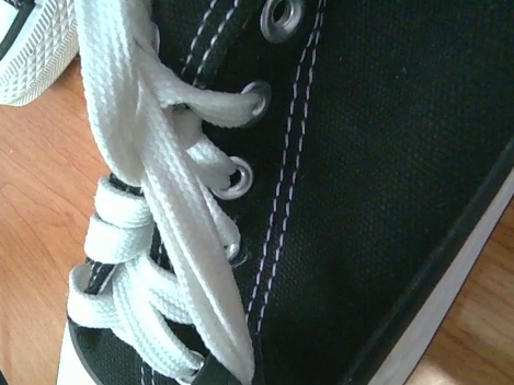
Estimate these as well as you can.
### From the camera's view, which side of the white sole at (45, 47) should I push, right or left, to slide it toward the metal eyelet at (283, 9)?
left

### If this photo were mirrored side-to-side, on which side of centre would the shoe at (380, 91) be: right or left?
left

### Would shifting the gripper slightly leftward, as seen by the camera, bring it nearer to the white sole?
yes

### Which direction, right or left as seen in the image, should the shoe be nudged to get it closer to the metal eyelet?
left

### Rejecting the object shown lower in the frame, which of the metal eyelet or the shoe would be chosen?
the metal eyelet

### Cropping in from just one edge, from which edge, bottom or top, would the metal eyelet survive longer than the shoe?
bottom

